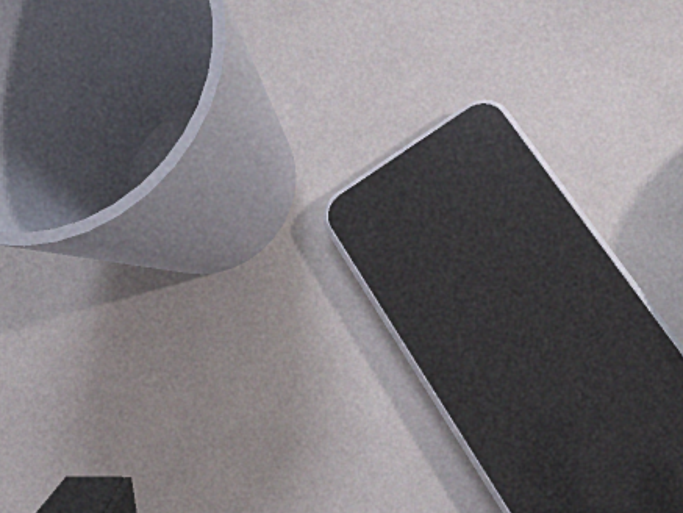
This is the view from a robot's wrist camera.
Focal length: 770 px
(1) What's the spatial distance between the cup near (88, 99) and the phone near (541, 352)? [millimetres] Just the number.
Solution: 160
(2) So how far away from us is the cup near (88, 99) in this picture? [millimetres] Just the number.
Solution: 249
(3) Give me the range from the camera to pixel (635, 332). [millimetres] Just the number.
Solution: 212
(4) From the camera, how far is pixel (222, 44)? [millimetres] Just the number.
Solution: 174
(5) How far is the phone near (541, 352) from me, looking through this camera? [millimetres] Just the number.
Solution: 217
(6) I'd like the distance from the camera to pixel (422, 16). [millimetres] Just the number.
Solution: 262
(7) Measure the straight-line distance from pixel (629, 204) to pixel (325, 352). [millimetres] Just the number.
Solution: 104
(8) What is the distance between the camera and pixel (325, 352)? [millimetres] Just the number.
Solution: 243
